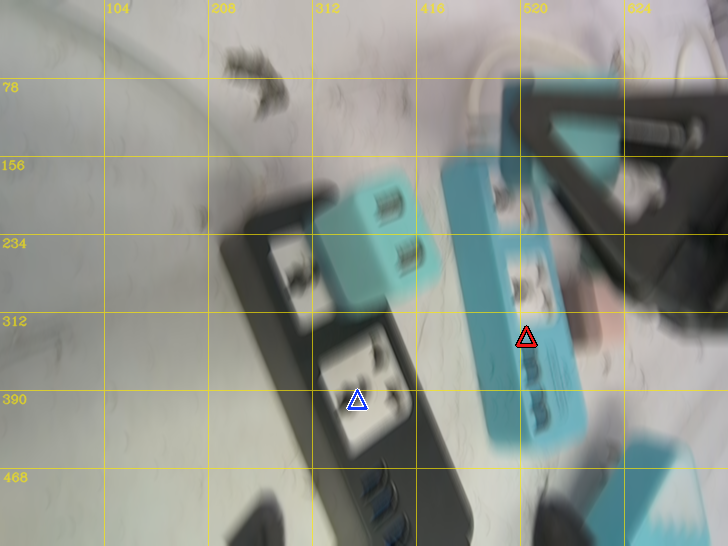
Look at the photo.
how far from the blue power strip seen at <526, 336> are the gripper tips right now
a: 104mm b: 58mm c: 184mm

c

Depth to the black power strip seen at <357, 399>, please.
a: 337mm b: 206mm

b

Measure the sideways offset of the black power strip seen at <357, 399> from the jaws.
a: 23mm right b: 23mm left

b

